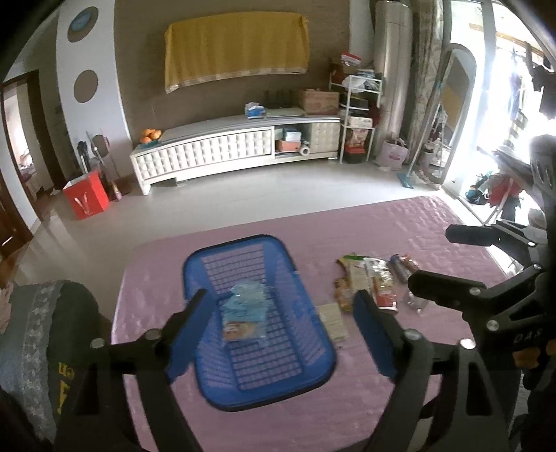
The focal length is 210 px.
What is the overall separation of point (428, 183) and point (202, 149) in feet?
6.420

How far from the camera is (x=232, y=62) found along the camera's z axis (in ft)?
3.953

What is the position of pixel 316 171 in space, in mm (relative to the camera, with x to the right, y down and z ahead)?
(285, -496, 1658)

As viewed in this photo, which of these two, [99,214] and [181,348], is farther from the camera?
[99,214]

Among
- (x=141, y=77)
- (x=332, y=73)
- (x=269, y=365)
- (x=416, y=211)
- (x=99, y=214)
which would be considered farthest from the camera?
(x=332, y=73)

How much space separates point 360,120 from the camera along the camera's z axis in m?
1.488

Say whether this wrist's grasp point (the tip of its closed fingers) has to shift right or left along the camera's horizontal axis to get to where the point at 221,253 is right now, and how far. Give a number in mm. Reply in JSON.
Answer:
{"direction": "left", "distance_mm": 104}

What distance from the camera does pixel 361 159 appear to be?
1769 millimetres

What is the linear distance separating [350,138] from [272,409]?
72.68 inches

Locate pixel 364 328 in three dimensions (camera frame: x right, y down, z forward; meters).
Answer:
(0.038, 0.043, 0.085)

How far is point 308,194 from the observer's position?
1.444 m

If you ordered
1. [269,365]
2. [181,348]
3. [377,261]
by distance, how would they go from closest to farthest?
[181,348] → [269,365] → [377,261]

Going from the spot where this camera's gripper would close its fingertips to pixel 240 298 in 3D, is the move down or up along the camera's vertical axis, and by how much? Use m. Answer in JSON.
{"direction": "down", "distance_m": 0.082}

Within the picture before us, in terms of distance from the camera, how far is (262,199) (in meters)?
1.400

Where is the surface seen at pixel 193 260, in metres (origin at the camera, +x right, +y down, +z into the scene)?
(-0.152, 0.048, 0.343)

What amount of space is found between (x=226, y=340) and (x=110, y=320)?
3.075ft

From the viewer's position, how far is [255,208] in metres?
1.344

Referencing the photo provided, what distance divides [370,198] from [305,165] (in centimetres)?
62.0

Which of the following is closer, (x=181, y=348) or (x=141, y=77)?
(x=181, y=348)

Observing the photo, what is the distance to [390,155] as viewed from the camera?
64.13 inches

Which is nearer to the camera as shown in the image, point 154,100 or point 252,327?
point 252,327

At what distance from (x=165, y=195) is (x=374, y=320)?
1704mm

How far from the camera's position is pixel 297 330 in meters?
0.337

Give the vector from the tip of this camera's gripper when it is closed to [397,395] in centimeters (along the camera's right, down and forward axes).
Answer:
(3.4, 1.2, -8.9)

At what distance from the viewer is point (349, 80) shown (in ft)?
4.162

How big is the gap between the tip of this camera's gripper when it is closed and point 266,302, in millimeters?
259

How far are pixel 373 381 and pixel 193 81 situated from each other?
1.896 m
